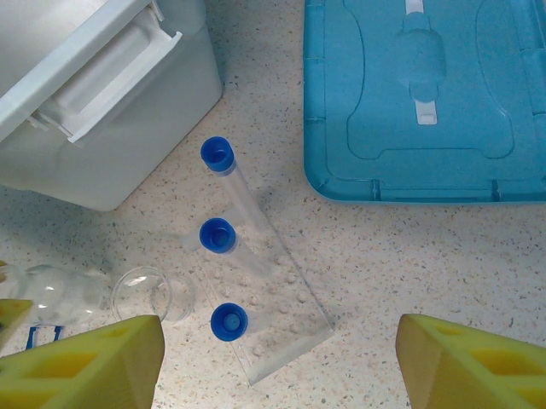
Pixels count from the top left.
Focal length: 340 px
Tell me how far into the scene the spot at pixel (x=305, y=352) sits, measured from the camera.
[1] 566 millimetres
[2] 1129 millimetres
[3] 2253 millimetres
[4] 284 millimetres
[4] 284 millimetres
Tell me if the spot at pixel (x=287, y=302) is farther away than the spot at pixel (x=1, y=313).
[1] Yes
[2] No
[1] Yes
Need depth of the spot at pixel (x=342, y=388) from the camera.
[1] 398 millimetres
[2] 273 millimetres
[2] 273 millimetres
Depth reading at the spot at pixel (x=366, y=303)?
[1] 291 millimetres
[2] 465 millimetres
[1] 291 millimetres
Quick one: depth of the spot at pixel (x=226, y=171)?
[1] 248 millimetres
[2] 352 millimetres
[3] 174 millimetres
[3] 174 millimetres
